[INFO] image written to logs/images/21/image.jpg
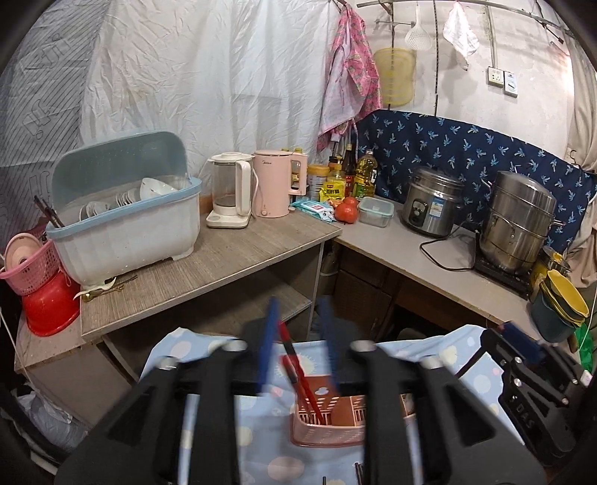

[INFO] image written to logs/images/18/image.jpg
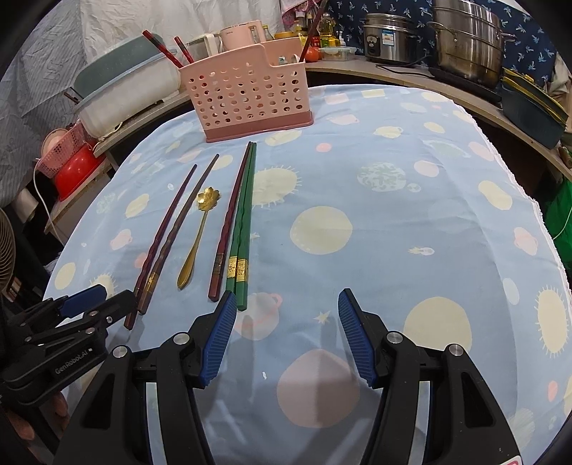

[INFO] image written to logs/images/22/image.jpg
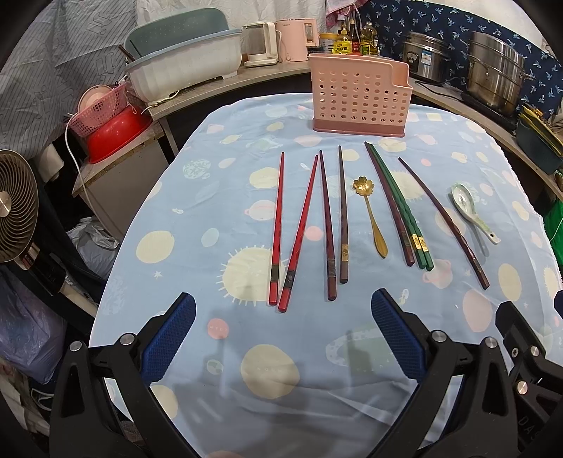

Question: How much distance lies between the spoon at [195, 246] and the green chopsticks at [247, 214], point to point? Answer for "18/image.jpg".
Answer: 5.8 centimeters

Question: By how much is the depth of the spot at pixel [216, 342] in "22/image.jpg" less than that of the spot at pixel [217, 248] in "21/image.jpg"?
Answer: 43.9 centimeters

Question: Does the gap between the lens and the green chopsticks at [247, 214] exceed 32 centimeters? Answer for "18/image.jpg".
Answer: nope

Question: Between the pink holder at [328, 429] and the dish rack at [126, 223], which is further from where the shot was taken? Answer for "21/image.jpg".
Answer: the dish rack

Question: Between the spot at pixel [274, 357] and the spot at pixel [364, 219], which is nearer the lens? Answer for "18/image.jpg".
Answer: the spot at pixel [274, 357]

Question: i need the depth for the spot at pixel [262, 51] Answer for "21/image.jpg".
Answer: 68.3 centimeters

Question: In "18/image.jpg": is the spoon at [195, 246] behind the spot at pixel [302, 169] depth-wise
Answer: nope

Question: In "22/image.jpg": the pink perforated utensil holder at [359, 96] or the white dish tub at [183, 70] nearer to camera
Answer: the pink perforated utensil holder

